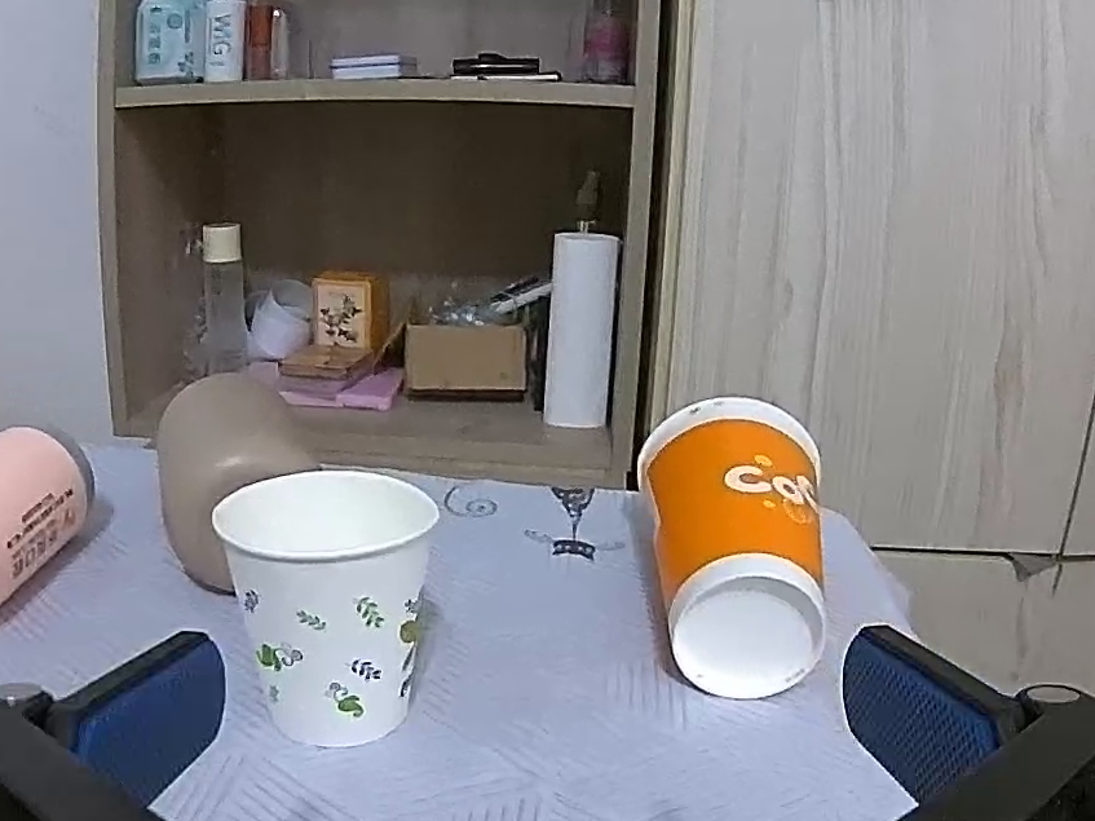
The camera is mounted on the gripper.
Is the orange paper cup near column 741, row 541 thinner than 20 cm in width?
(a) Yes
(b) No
a
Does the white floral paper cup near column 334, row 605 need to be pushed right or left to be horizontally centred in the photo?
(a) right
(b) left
a
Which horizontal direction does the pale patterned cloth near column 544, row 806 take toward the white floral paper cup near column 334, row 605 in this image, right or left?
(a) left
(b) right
a
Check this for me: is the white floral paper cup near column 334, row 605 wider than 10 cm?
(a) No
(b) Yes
a
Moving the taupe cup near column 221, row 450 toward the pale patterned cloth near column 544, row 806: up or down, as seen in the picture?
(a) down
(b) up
a
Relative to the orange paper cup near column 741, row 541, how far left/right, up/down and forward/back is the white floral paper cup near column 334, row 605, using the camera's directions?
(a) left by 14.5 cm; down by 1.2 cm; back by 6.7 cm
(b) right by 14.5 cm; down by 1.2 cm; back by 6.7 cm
a
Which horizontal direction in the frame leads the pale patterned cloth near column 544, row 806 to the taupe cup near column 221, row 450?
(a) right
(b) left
b
